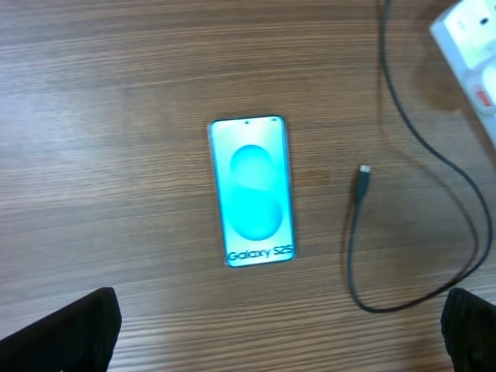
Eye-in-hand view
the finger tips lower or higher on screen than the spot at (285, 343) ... higher
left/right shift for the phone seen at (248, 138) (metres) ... left: 0.03
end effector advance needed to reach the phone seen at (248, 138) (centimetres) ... 23
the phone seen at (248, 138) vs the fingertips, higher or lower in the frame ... higher
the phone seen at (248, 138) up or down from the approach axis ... down
